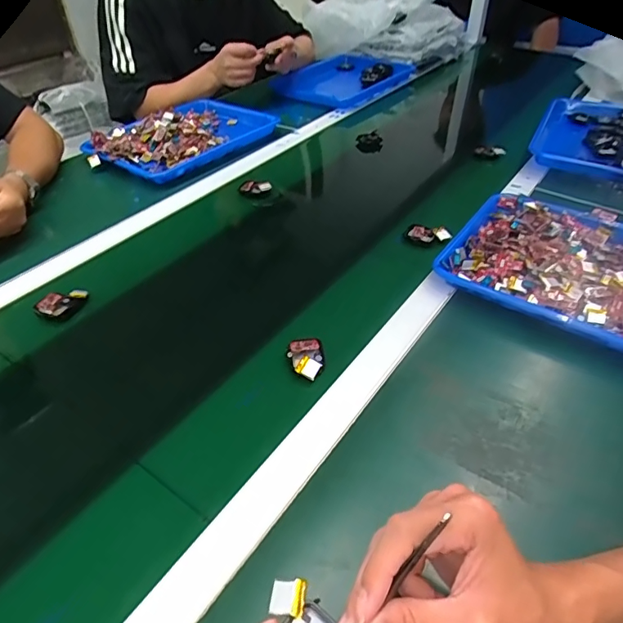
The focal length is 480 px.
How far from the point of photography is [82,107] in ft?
6.62

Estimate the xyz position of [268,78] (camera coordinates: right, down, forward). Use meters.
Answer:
(-0.096, -0.519, 1.066)

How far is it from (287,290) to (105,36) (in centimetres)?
82.8

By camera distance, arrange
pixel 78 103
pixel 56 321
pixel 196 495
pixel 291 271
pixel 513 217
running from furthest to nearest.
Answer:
pixel 78 103 > pixel 291 271 > pixel 513 217 > pixel 56 321 > pixel 196 495

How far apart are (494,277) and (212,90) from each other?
806mm

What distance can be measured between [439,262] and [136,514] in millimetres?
421

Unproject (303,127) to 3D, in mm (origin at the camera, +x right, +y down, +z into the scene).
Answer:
(-16, -384, 999)

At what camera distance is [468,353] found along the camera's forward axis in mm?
524

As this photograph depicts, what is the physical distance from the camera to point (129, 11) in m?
1.03

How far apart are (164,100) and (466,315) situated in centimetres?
89.0

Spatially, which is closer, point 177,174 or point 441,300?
point 441,300

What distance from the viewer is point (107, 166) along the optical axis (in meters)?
0.87

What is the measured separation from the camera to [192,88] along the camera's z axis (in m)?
1.07

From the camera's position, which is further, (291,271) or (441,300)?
(291,271)

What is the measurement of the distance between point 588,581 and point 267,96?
105.9cm

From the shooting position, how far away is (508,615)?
25.1 centimetres

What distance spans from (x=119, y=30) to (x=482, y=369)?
1062mm

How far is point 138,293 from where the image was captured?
1251mm

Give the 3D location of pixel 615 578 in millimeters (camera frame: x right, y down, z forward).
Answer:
(181, 159, 284)

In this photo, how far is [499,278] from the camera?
56.9cm

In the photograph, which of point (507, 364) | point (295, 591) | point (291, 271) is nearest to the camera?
point (295, 591)

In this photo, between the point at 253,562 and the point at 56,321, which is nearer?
the point at 253,562

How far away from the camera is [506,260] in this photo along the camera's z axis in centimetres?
57.2
